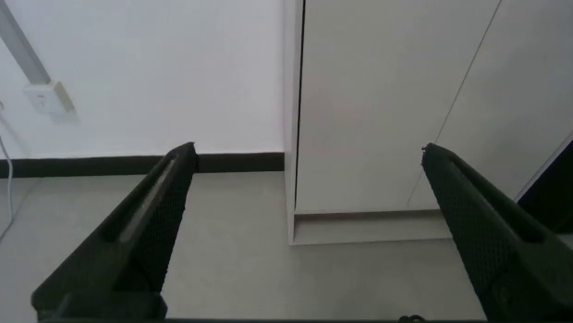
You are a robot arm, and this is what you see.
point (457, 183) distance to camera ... 10.2 centimeters
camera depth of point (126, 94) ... 55.9 centimeters
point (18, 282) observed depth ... 51.6 centimeters
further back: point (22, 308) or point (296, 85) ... Point (22, 308)
